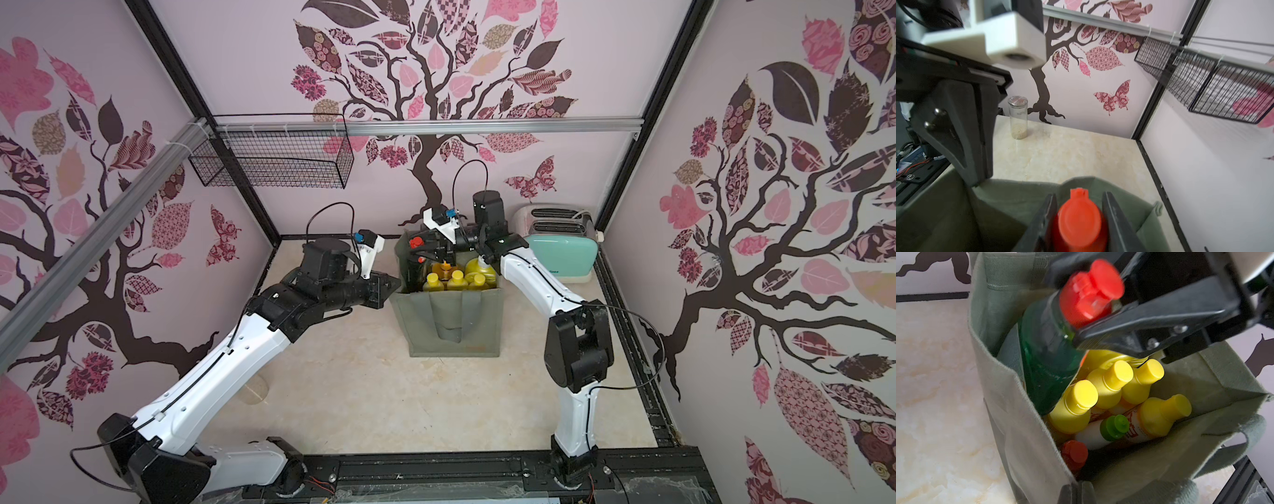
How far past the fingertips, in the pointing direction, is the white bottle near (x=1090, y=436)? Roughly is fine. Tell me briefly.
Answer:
0.14 meters more.
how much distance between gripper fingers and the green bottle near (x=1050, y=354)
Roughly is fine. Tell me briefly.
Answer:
The gap is 0.08 meters.
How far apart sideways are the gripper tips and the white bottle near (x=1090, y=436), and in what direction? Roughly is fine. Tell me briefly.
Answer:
My estimate is 0.02 meters right.
